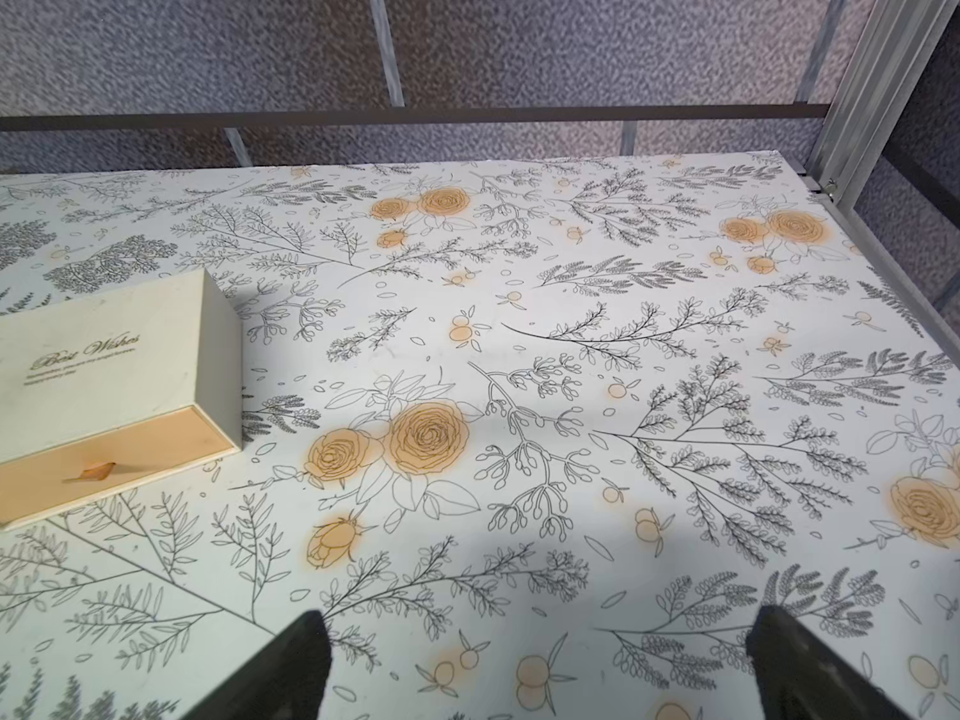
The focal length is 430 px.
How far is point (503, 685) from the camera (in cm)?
14.4
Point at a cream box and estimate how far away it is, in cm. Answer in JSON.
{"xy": [94, 398], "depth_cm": 17.5}
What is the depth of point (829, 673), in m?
0.074
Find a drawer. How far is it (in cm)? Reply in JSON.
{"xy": [26, 486], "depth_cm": 16.9}
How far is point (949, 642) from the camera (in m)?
0.150
